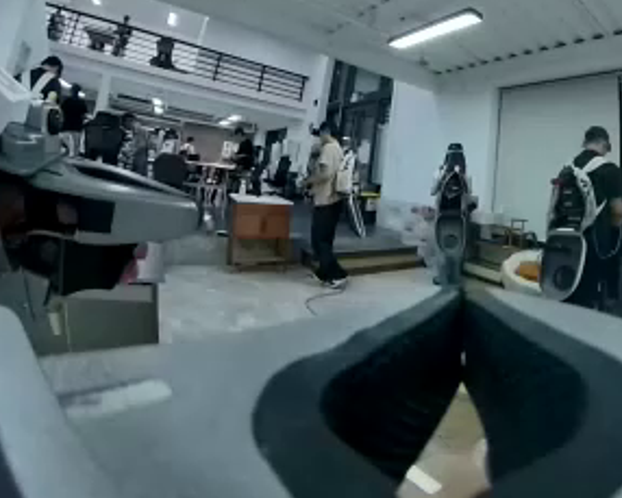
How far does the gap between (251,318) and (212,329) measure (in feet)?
1.187

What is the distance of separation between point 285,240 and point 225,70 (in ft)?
18.538

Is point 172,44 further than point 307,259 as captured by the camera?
Yes

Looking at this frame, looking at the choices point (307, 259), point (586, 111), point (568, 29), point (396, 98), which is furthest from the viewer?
point (396, 98)

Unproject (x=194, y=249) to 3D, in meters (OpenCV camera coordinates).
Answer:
(-1.360, 0.039, 4.213)

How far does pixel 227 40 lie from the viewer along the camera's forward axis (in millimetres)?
7445

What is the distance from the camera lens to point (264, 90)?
788.3cm

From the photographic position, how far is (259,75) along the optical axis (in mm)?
7852

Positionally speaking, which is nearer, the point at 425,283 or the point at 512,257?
the point at 512,257

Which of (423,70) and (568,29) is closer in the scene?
(568,29)

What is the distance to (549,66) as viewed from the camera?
9.497ft

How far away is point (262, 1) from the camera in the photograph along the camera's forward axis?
3.347m

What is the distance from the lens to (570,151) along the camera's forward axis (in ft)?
9.982

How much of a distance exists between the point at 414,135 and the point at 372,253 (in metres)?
2.446

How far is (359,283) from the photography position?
4.000 metres

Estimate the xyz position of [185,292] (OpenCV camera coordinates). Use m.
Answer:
(-1.158, 0.428, 3.374)

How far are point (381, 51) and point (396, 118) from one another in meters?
1.905

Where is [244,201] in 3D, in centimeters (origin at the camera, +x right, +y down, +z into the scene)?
(-77.3, -52.3, 403.8)

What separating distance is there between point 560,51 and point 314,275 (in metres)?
4.265

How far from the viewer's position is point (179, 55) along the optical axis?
7751 millimetres

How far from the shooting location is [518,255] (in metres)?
3.399

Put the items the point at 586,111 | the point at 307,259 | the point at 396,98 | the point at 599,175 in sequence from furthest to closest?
1. the point at 396,98
2. the point at 307,259
3. the point at 586,111
4. the point at 599,175

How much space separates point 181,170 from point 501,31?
15.602 ft
